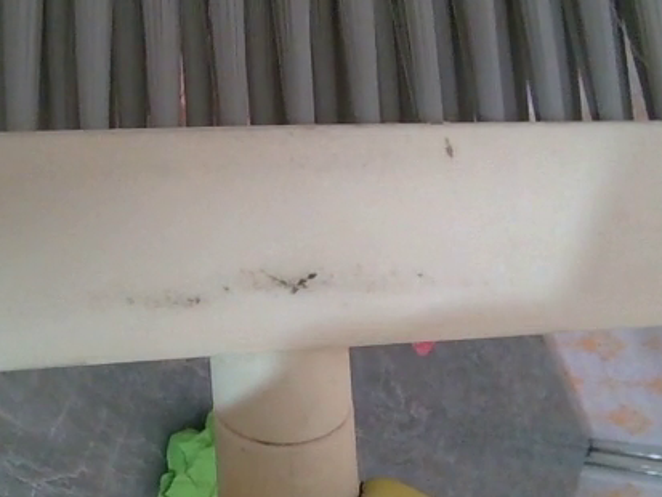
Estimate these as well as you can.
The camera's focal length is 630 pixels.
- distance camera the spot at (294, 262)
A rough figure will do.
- 8 cm
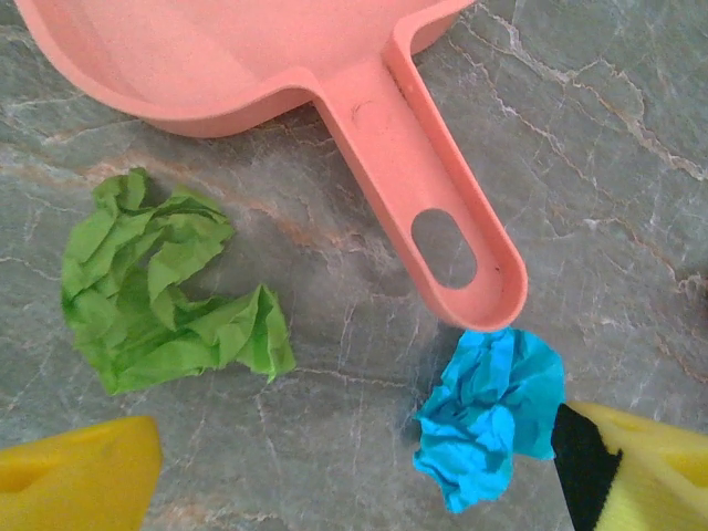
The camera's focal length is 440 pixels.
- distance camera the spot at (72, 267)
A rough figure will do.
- 10 cm
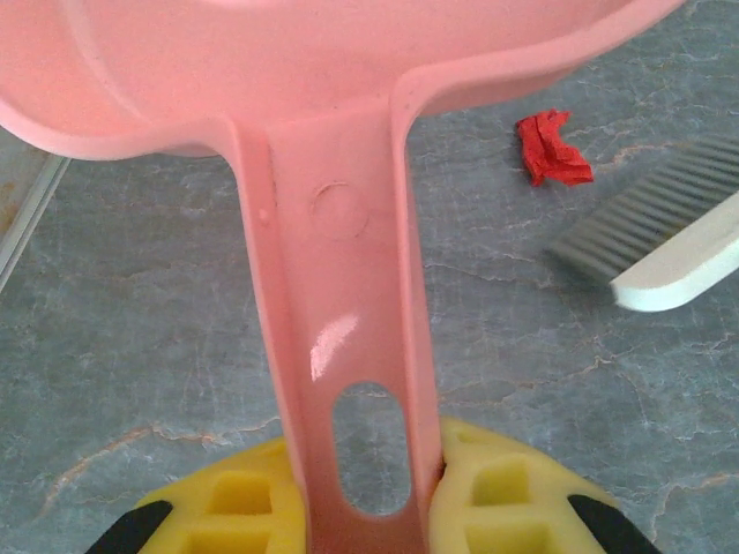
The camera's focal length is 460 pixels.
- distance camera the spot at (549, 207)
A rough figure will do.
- 37 cm
